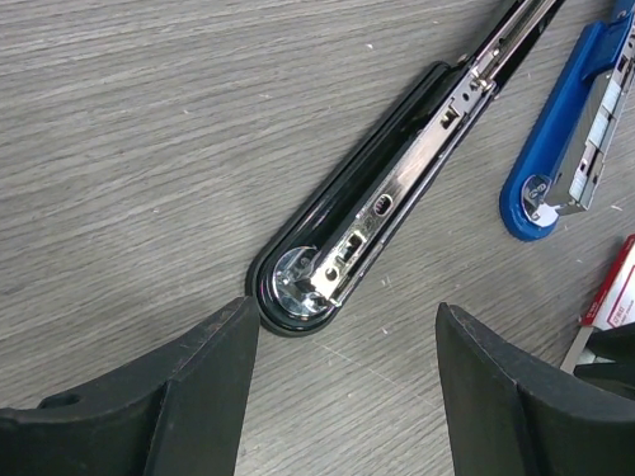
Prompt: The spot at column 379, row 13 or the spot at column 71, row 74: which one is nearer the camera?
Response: The spot at column 71, row 74

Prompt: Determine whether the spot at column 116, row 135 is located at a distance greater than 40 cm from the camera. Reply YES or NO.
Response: NO

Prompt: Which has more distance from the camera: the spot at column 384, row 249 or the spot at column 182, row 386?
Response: The spot at column 384, row 249

